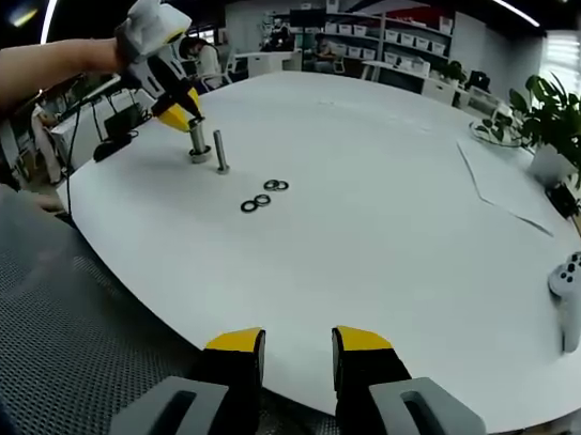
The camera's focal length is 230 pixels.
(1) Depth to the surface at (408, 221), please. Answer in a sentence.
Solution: The distance from the camera to the surface at (408, 221) is 22.2 cm.
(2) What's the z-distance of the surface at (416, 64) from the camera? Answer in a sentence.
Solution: Relative to the camera, the surface at (416, 64) sits at a depth of 230.7 cm.
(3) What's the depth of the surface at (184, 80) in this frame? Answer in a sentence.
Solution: In this image, the depth of the surface at (184, 80) is roughly 25.4 cm.
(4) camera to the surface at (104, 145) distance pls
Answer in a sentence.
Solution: In camera coordinates, the surface at (104, 145) has a depth of 38.5 cm.
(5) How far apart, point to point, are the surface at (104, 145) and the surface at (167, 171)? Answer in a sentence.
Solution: As the crow flies, the surface at (104, 145) to the surface at (167, 171) is 28.8 cm.
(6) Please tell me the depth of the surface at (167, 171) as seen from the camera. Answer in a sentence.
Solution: The camera depth at the surface at (167, 171) is 30.7 cm.
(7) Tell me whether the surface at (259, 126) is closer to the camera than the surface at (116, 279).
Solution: no
